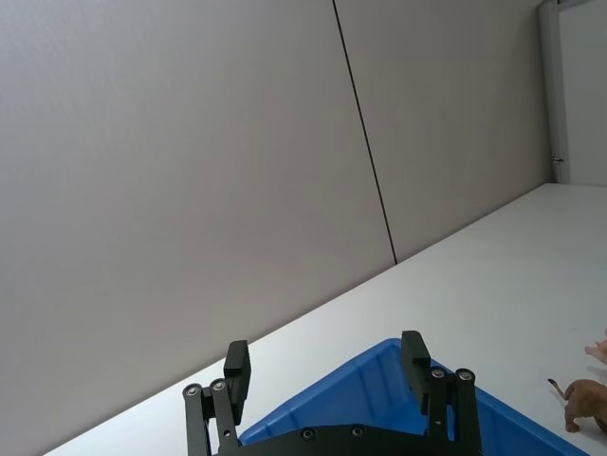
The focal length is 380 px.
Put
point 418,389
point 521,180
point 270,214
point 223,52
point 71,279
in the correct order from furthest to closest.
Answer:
1. point 521,180
2. point 270,214
3. point 223,52
4. point 71,279
5. point 418,389

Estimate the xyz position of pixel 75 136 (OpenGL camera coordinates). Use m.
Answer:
(-0.261, 0.098, -0.420)

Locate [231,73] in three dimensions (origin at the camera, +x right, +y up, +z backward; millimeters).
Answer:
(-96, 195, -488)

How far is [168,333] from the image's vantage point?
19.57 inches

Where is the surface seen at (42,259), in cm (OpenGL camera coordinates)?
(-29.8, -4.2, -42.0)

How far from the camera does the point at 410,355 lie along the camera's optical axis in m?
0.164

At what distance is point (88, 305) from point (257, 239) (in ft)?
0.739

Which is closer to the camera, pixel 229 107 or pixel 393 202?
pixel 229 107

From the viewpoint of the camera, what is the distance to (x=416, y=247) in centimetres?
67.5

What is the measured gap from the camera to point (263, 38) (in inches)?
19.65

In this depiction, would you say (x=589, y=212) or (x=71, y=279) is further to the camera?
(x=589, y=212)

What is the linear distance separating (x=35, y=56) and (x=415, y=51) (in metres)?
0.524

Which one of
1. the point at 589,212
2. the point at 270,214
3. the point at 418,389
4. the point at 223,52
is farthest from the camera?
the point at 589,212

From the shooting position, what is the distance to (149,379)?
0.494 metres

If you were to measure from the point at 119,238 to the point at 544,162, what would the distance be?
0.818 metres

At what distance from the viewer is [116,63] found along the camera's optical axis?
16.86 inches

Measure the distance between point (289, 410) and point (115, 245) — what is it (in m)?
0.292

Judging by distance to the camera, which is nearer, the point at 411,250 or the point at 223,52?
the point at 223,52

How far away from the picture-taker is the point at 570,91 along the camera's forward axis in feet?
2.229

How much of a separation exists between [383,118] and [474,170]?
9.05 inches

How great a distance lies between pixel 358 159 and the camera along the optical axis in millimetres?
592

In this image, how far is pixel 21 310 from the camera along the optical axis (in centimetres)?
41.7

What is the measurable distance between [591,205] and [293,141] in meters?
0.532
